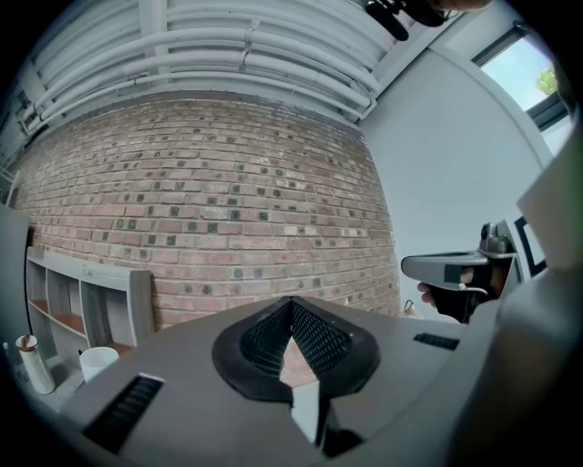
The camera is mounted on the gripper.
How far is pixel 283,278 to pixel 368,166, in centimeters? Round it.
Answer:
108 cm
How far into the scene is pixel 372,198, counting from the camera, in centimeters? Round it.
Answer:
88 cm
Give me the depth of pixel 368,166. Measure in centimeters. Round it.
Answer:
98 cm
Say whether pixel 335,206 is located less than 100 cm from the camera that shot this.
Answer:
Yes
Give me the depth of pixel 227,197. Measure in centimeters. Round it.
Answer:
54 cm
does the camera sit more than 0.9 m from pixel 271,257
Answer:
No
